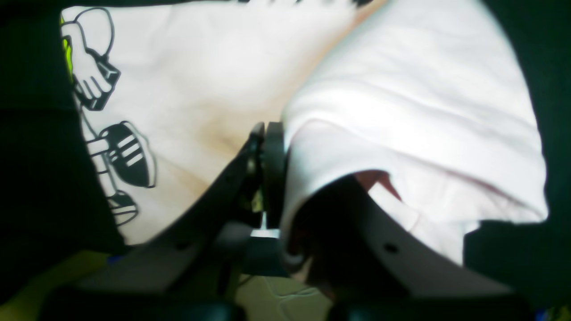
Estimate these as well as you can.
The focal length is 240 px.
Depth-wise, pixel (89, 237) exceeds pixel (179, 33) by 8.3 cm.
The z-distance from the camera to pixel (141, 141) is 25.9 cm.
Pixel (247, 113) sits deeper in the scene than pixel (111, 279), by 18.4 cm.
Judging by eye, pixel (194, 239) is 6.0 cm from the camera.
The scene depth at pixel (193, 61) is 22.7 cm.
